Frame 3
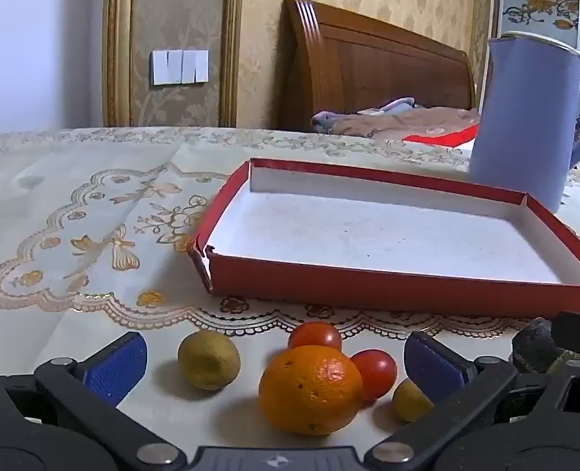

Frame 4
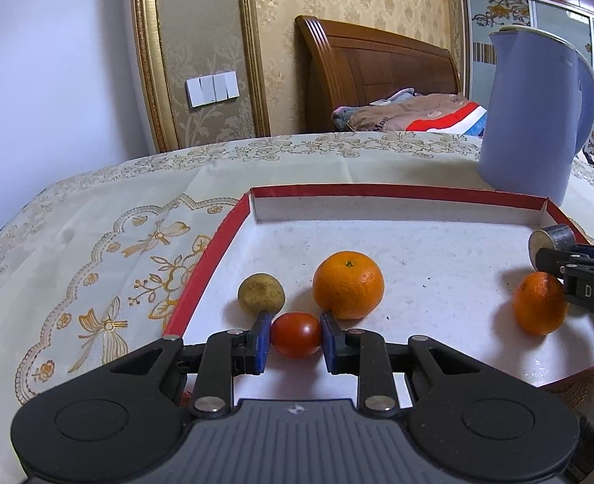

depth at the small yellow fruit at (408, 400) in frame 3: 165 mm.
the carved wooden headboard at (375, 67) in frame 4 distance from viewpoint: 1179 mm.
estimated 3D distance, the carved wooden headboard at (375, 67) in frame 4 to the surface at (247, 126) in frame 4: 748 mm.
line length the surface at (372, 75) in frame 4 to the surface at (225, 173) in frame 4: 1140 mm.
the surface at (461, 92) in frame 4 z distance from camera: 1992 mm.
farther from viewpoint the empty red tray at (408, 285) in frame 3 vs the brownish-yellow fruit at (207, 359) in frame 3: The empty red tray.
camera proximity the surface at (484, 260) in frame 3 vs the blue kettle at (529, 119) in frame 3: The surface at (484, 260) in frame 3.
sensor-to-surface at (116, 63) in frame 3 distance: 800 mm.
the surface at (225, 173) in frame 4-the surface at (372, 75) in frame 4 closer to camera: The surface at (225, 173) in frame 4.
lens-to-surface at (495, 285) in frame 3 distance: 227 mm.
